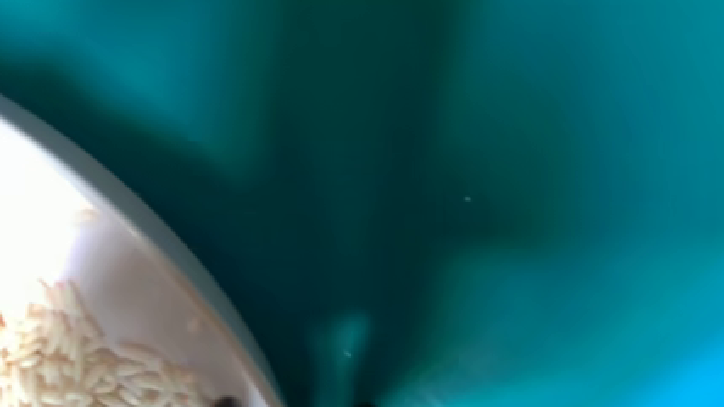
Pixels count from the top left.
- the point at <165, 323> camera distance: 82 mm.
- 3D distance between the point at <165, 323> and the point at <433, 56>: 55 mm.
- depth reading for the point at <433, 56>: 74 mm.
- dist the point at <78, 282> to the point at <105, 353>: 13 mm.
- measured depth of the point at <68, 26>: 71 mm.
- the point at <105, 353> depth (from camera): 82 mm.
- 3D distance between the point at <68, 26> and the point at <555, 217>: 74 mm.
